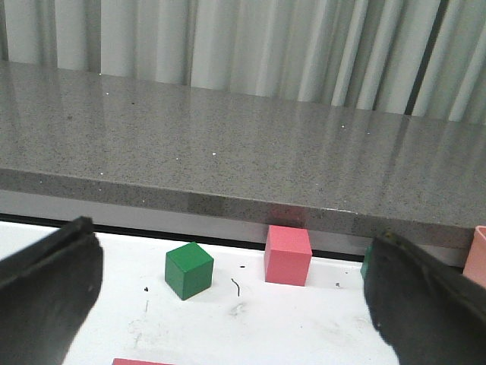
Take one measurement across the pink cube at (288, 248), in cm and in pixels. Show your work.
Physical size ≈ 8.1 cm
Edge pixels: (284, 283), (291, 228)
Apparent size = √((291 - 284)² + (283 - 228)²) = 55 px
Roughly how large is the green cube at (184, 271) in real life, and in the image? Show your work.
Physical size ≈ 7.4 cm
Edge pixels: (165, 281), (212, 258)
Apparent size = √((212 - 165)² + (281 - 258)²) = 52 px
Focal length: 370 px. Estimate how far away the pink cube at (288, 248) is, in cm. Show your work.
Distance from the camera = focal length × physical size / apparent size = 370 × 8.1 / 55 = 54.5 cm
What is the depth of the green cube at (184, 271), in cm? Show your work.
Distance from the camera = focal length × physical size / apparent size = 370 × 7.4 / 52 = 52.7 cm
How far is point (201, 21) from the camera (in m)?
1.048
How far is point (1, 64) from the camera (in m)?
1.094
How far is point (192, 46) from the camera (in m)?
1.113
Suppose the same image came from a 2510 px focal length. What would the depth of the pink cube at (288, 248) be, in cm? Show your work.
Distance from the camera = focal length × physical size / apparent size = 2510 × 8.1 / 55 = 369.7 cm
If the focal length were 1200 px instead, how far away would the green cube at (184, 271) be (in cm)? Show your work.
Distance from the camera = focal length × physical size / apparent size = 1200 × 7.4 / 52 = 170.8 cm
